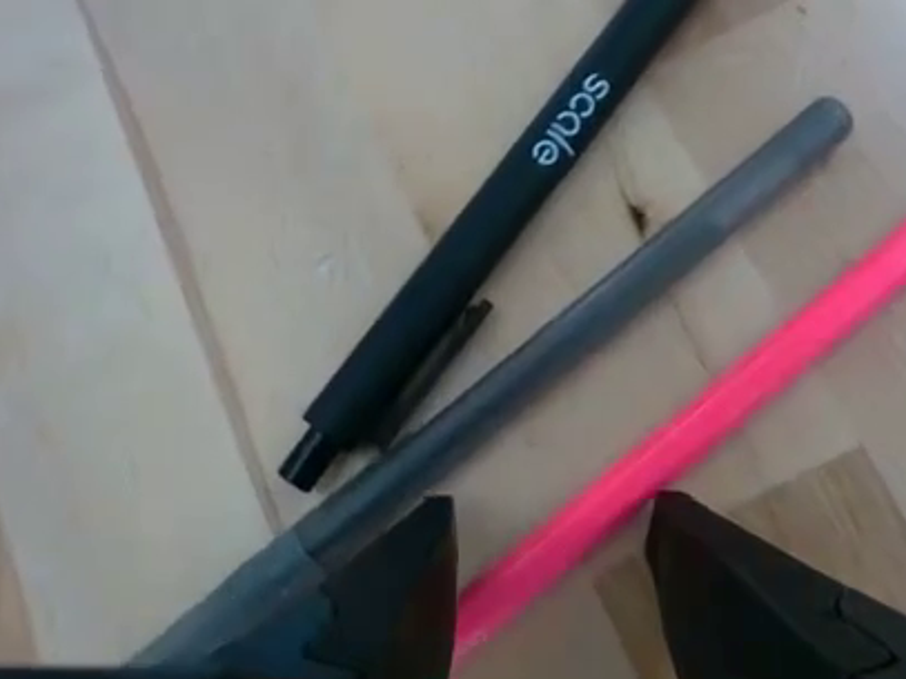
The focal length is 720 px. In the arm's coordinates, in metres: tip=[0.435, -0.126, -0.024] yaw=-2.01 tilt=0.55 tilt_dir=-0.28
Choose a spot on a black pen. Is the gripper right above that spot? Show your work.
Black pen: pixel (495, 223)
Where the gripper would land: (566, 534)
Gap right in the picture ≈ -0.009 m
Gap up in the picture ≈ 0.040 m
Picture right, in the arm's axes = (cos(yaw), sin(yaw)) = (cos(-2.01), sin(-2.01)) = (-0.425, -0.905)
Picture up, in the arm's axes = (-sin(yaw), cos(yaw)) = (0.905, -0.425)
Move = gap right × picture right + gap up × picture up = -0.009 × (-0.425, -0.905) + 0.040 × (0.905, -0.425) = (0.040, -0.009) m
New position = tip + move = (0.435, -0.126) + (0.040, -0.009) = (0.475, -0.135) m
Length of the move = √(0.040² + (-0.009)²) = 0.041 m
Lined up (within 0.02 m)? 0.041 ≥ 0.02, so no
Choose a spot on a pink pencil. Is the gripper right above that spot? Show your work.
Pink pencil: pixel (740, 401)
Where the gripper would land: (566, 534)
Gap right in the picture ≈ 0.022 m
Gap up in the picture ≈ 0.016 m
Picture right, in the arm's axes = (cos(yaw), sin(yaw)) = (cos(-2.01), sin(-2.01)) = (-0.425, -0.905)
Picture up, in the arm's axes = (-sin(yaw), cos(yaw)) = (0.905, -0.425)
Move = gap right × picture right + gap up × picture up = 0.022 × (-0.425, -0.905) + 0.016 × (0.905, -0.425) = (0.005, -0.027) m
New position = tip + move = (0.435, -0.126) + (0.005, -0.027) = (0.440, -0.153) m
Length of the move = √(0.005² + (-0.027)²) = 0.027 m
Lined up (within 0.02 m)? 0.027 ≥ 0.02, so no
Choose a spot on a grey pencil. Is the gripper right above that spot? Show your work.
Grey pencil: pixel (606, 323)
Where the gripper would land: (566, 534)
Gap right in the picture ≈ 0.006 m
Gap up in the picture ≈ 0.026 m
Picture right, in the arm's axes = (cos(yaw), sin(yaw)) = (cos(-2.01), sin(-2.01)) = (-0.425, -0.905)
Picture up, in the arm's axes = (-sin(yaw), cos(yaw)) = (0.905, -0.425)
Move = gap right × picture right + gap up × picture up = 0.006 × (-0.425, -0.905) + 0.026 × (0.905, -0.425) = (0.021, -0.016) m
New position = tip + move = (0.435, -0.126) + (0.021, -0.016) = (0.456, -0.142) m
Length of the move = √(0.021² + (-0.016)²) = 0.026 m
Lined up (within 0.02 m)? 0.026 ≥ 0.02, so no
